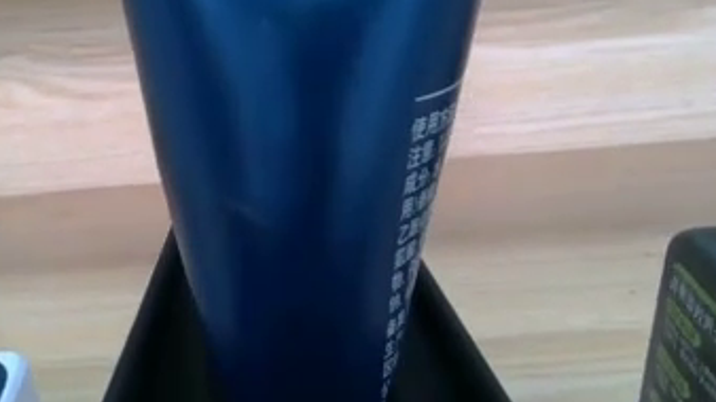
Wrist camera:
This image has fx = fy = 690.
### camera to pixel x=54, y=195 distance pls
473 millimeters

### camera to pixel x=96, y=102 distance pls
460 millimeters

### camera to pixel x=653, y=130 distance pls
515 millimeters

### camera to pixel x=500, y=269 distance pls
353 millimeters

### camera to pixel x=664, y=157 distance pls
484 millimeters

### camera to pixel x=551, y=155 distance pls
497 millimeters

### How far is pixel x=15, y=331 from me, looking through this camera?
315 millimeters

